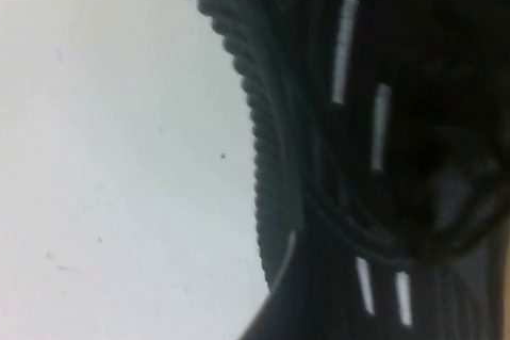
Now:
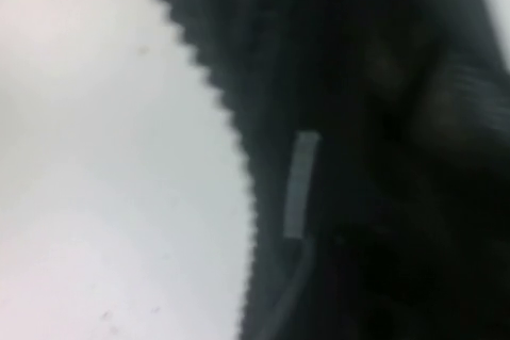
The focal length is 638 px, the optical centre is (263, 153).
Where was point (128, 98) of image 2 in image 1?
[28, 29]
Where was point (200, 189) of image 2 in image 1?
[125, 114]
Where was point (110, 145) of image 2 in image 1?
[20, 83]
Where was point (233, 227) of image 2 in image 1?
[166, 147]
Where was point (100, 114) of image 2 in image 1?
[2, 51]
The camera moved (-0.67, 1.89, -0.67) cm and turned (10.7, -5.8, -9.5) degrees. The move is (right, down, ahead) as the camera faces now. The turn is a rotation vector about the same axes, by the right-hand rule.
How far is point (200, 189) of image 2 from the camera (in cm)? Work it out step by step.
Match in image 1: (125, 114)
Lens distortion: small
With the camera's turn undone = (125, 114) rotated by (-10.7, 5.8, 9.5) degrees = (189, 216)
Parallax in y = 216 - 189 = 27 px
Pixels from centre = 216 - 153 = 63 px
Depth = (focal length × move down - pixels from centre × move ahead) / parallax = (638 × 1.89 - 63 × (-0.67)) / 27 = (1205.82 - (-42.21)) / 27 = 1248.03 / 27 = 46.2 cm
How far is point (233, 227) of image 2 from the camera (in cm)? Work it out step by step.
Match in image 1: (166, 147)
Lens distortion: small
With the camera's turn undone = (166, 147) rotated by (-10.7, 5.8, 9.5) degrees = (223, 256)
Parallax in y = 256 - 227 = 29 px
Pixels from centre = 256 - 153 = 103 px
Depth = (focal length × move down - pixels from centre × move ahead) / parallax = (638 × 1.89 - 103 × (-0.67)) / 29 = (1205.82 - (-69.01)) / 29 = 1274.83 / 29 = 44.0 cm
